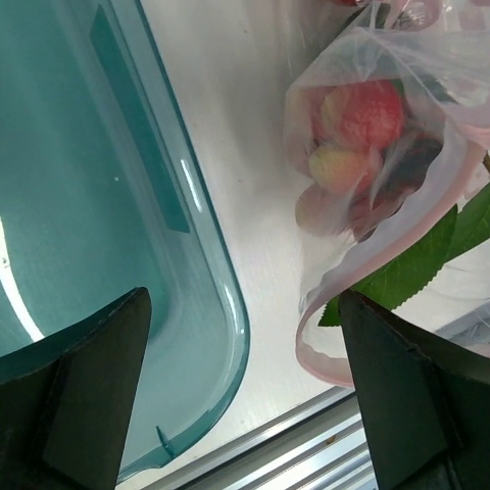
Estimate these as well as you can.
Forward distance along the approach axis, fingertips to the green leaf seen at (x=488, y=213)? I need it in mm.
47
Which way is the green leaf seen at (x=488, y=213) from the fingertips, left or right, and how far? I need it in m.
right: 0.109
